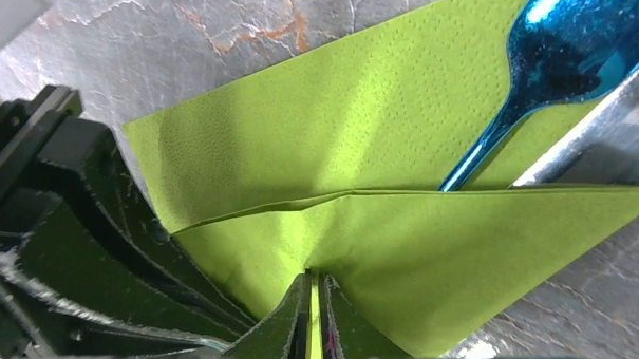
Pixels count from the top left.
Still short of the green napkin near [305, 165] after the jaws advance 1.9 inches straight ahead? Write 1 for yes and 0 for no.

0

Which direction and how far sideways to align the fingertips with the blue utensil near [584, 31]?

right: 5.3 centimetres

